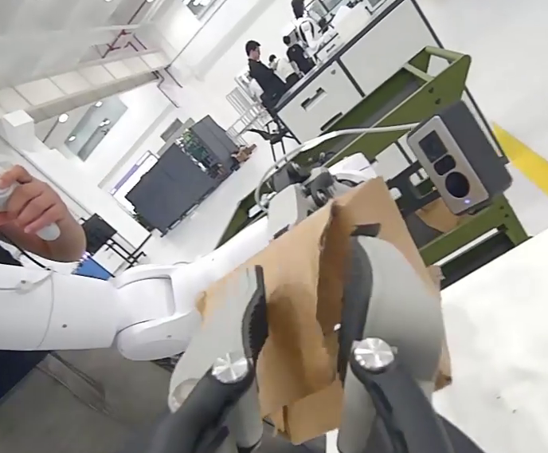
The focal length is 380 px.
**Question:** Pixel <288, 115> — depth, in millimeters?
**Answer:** around 1433 mm

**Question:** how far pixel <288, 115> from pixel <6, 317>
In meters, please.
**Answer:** around 1.203 m

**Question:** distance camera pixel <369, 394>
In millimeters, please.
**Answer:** around 80 mm

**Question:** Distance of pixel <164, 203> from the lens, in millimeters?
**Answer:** around 4349 mm

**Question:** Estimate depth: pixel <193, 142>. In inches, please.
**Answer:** around 166.9 in

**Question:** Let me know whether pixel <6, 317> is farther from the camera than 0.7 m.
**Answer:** no

